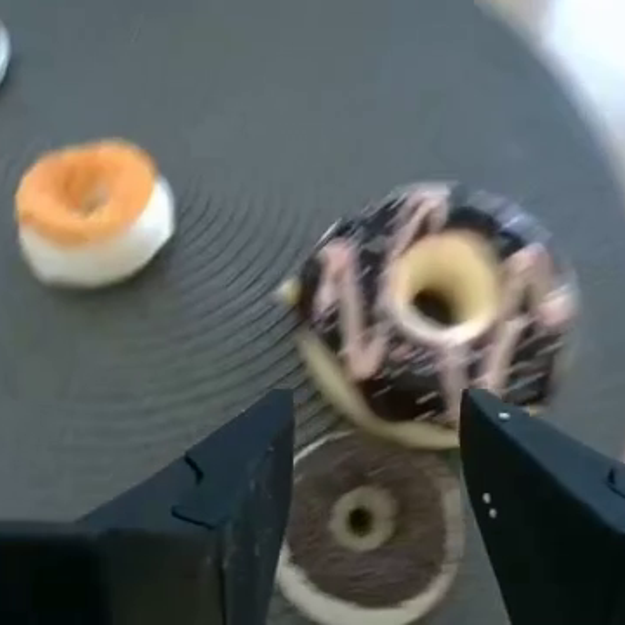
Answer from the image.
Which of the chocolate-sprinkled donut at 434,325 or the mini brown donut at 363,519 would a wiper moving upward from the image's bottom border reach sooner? the mini brown donut
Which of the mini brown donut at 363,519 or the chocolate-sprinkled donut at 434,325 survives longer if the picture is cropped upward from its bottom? the chocolate-sprinkled donut
